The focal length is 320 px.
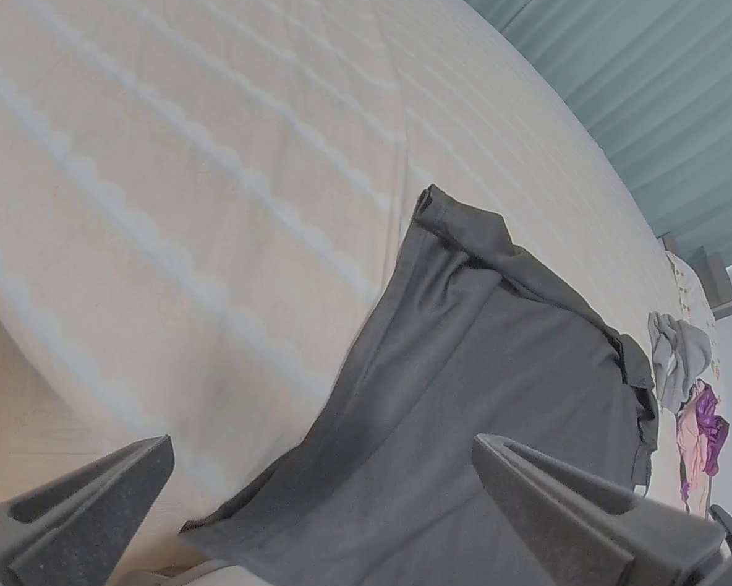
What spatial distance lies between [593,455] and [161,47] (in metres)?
0.605

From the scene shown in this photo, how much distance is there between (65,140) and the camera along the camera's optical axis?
0.137m

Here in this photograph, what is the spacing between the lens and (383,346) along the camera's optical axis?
202mm

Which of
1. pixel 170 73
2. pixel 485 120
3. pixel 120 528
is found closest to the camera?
pixel 120 528

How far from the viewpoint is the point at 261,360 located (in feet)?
0.558

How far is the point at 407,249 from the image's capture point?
0.804 feet

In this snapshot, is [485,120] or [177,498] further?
[485,120]

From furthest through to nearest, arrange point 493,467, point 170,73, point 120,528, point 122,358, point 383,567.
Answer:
point 170,73
point 383,567
point 122,358
point 493,467
point 120,528

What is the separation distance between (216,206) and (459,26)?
84.5cm

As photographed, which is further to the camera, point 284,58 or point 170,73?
point 284,58

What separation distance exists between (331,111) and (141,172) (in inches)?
6.87

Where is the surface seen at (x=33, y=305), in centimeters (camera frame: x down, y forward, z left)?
(0.7, 11.5, 17.4)

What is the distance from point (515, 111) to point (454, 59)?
0.521ft

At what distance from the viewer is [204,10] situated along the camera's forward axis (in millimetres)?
234

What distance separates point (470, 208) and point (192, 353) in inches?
9.92

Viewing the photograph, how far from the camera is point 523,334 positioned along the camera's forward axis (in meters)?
0.301

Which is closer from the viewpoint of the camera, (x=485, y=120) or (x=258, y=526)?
(x=258, y=526)

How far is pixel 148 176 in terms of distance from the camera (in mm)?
163

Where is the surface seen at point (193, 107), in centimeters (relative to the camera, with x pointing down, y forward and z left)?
(-13.8, 19.3, 12.4)

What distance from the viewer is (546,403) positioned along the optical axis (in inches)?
11.31

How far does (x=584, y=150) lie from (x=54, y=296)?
114.3 cm

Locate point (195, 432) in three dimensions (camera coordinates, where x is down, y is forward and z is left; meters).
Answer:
(0.072, 0.142, 0.086)

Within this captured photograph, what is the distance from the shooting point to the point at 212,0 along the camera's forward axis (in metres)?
0.245
